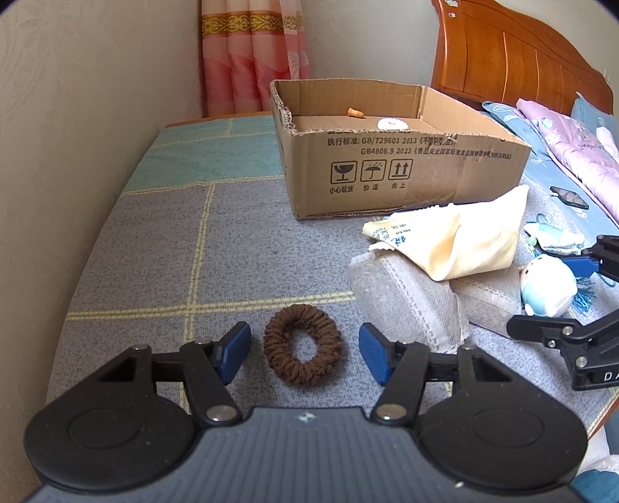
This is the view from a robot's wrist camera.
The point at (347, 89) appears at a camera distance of 0.375 meters.
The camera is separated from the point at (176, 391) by 0.132 meters.
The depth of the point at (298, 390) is 0.140 meters.
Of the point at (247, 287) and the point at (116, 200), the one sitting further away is the point at (116, 200).
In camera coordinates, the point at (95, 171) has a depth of 0.232 meters.
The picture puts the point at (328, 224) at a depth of 0.234 meters.
